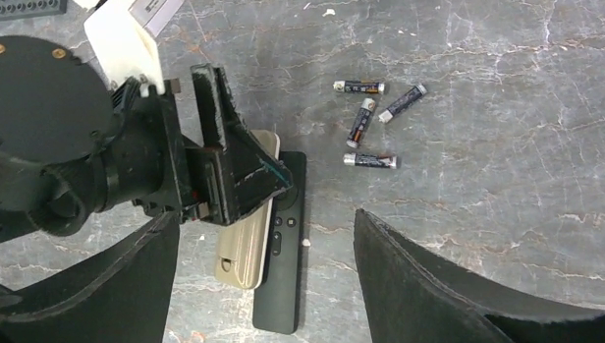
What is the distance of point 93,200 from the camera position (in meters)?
0.225

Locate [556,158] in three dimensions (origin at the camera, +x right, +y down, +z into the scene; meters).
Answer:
(0.185, -0.009, 0.325)

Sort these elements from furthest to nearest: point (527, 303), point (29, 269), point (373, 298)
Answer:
1. point (29, 269)
2. point (373, 298)
3. point (527, 303)

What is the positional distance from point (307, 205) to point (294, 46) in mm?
144

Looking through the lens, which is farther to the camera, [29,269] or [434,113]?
[29,269]

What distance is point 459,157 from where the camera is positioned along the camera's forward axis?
1.120 feet

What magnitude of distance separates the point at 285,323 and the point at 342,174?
132 mm

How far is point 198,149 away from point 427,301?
20.4 centimetres

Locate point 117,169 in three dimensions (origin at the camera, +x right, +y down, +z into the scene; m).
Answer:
(-0.106, -0.001, 0.234)

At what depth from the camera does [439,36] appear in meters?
0.355

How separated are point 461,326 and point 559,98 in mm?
318

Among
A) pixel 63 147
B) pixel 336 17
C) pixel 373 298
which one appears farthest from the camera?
pixel 336 17

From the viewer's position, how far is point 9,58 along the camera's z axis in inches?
5.85

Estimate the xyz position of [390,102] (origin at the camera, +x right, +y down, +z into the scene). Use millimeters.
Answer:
(72, -57, 359)

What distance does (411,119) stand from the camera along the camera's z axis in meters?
0.353

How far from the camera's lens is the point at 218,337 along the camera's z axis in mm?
373

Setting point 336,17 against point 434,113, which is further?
point 336,17

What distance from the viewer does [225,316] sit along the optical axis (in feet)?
1.226

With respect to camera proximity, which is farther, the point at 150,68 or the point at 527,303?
the point at 150,68

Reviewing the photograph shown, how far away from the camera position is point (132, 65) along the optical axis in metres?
0.255

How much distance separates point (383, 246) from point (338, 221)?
0.810 ft

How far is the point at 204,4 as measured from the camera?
414 mm

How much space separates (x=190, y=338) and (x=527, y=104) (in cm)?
34.3
